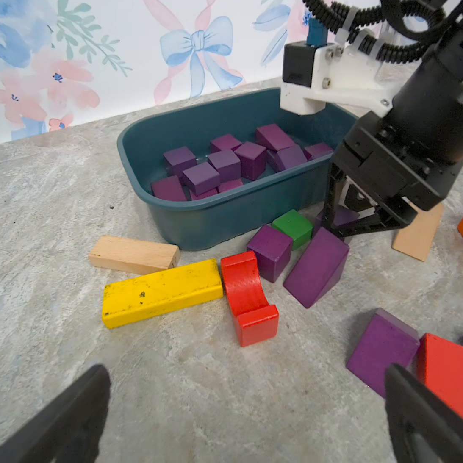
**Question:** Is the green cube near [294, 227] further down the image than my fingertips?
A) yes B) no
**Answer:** B

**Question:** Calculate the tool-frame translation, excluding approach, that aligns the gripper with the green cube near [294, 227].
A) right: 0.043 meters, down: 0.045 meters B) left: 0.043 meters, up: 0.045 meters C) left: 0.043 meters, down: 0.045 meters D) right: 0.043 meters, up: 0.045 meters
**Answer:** A

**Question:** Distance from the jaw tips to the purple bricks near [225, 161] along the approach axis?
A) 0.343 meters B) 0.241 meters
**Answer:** B

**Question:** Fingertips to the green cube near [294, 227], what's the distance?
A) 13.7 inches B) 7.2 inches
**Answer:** B

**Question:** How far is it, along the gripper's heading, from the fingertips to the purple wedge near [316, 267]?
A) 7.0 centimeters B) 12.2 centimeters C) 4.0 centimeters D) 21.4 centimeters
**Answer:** B

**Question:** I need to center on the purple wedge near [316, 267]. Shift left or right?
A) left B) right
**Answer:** B

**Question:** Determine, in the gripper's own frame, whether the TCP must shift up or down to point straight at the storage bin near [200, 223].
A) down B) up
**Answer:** A

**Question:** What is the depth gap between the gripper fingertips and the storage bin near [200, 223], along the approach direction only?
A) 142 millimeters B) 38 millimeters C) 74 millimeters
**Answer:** A

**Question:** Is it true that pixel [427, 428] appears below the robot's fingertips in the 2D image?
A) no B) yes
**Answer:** B

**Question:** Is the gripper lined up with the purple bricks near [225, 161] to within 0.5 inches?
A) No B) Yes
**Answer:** A

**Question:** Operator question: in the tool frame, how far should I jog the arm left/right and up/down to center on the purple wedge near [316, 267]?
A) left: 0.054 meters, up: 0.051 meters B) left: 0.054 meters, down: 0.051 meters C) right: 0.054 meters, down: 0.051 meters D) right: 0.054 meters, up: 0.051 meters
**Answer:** C

